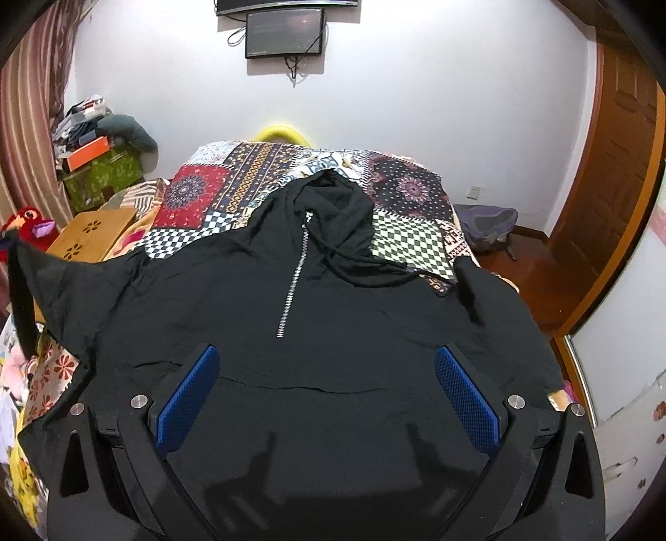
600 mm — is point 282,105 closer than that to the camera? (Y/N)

N.

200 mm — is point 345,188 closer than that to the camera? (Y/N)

N.

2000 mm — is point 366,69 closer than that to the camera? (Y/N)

Y.

